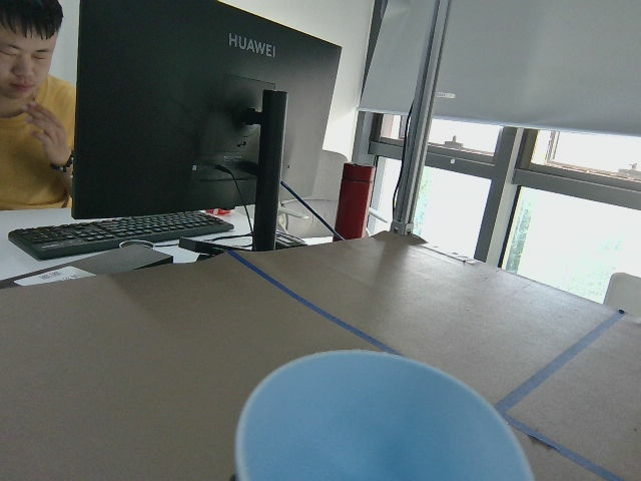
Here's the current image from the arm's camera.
(1) ok so pixel column 204, row 325 and pixel column 39, row 340, which one is further away from the camera in this shot
Return JSON.
Solution: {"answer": "pixel column 204, row 325"}
(2) From this vantage point, how far off is pixel column 548, row 322? [inches] Return JSON.
Solution: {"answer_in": 23.1}
(3) Looking at this photo, what's the depth of pixel column 212, row 239? [inches] Return JSON.
Solution: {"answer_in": 40.1}
(4) Give me the range from the camera to pixel column 290, row 268. [inches] Return JSON.
Solution: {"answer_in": 25.5}
(5) Tell me if pixel column 625, row 281 is farther away than pixel column 586, row 301. Return JSON.
Solution: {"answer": true}
(6) Measure how far pixel column 212, row 239 and pixel column 204, row 325 are from each other. [inches] Return JSON.
Solution: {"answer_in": 22.9}
(7) I'm wondering how far pixel column 548, row 322 is from pixel column 586, row 301. [inches] Return JSON.
Solution: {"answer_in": 5.7}
